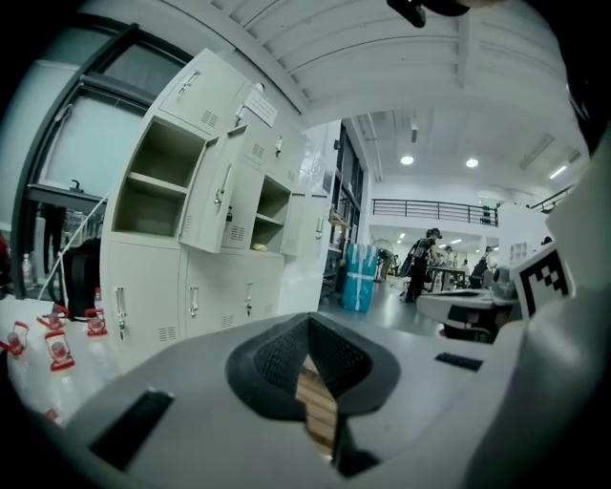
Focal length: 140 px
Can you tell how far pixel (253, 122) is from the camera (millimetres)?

594

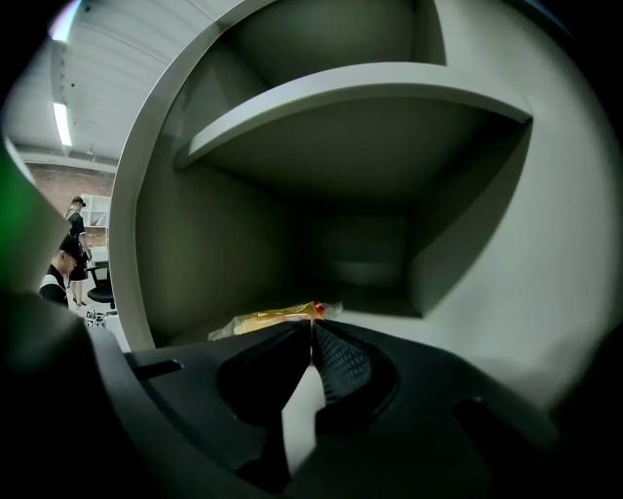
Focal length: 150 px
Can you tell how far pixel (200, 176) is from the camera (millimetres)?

143

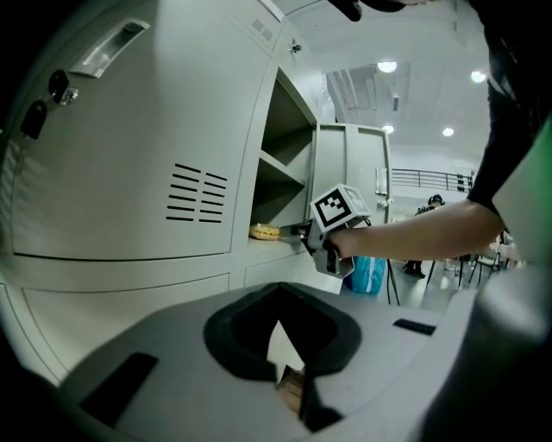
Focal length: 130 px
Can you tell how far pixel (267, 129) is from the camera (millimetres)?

478

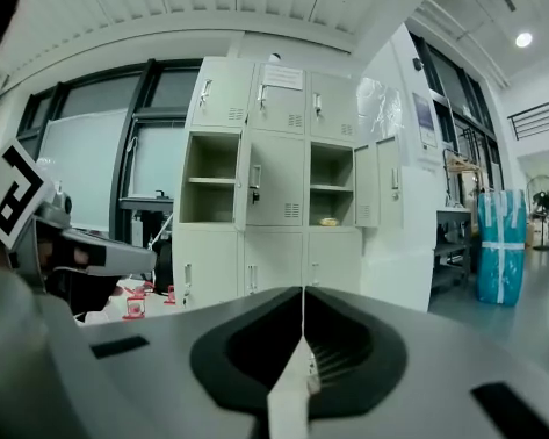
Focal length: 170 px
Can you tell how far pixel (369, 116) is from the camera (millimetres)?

868

